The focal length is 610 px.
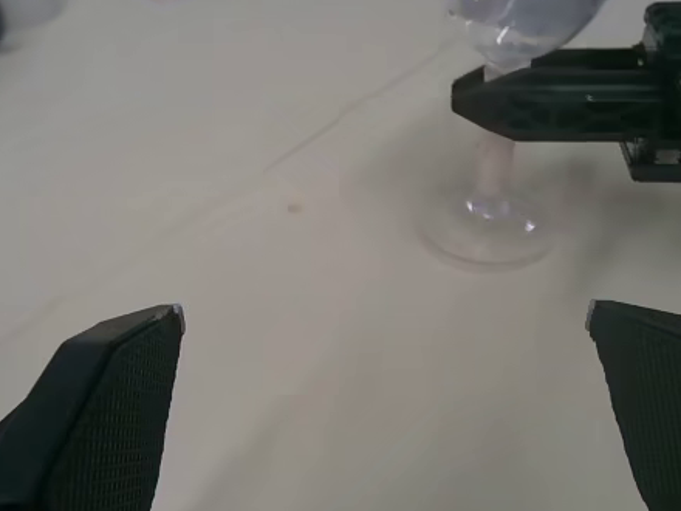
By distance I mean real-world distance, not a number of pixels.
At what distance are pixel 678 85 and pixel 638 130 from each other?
1.8 cm

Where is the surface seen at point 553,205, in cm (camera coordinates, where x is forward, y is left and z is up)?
(29.5, -10.2, 2.4)

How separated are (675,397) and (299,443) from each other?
0.149 metres

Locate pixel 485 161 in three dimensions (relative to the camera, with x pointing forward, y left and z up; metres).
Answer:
(0.269, -0.063, 0.041)

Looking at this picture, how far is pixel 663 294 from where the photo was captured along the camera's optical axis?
0.819 ft

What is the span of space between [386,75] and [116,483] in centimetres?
37.3

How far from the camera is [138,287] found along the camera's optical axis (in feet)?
0.875

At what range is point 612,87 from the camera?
20.6cm

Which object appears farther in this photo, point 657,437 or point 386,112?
point 386,112

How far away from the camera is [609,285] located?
0.837ft

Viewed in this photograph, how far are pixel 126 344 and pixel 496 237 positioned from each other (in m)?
0.226

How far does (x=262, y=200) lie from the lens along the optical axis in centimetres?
31.3

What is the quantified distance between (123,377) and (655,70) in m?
0.204

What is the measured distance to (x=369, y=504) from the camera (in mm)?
189

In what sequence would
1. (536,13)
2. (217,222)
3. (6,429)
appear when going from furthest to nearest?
(217,222)
(536,13)
(6,429)

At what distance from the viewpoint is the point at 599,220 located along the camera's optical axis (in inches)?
11.26

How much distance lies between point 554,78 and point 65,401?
7.58 inches

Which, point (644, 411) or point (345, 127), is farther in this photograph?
point (345, 127)

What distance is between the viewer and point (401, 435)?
0.208 m

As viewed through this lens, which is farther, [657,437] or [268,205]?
[268,205]

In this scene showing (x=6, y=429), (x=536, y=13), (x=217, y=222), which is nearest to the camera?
(x=6, y=429)

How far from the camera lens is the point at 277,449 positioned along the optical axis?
0.677 feet

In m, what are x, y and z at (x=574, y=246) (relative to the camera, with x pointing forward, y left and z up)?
(0.274, -0.105, 0.004)
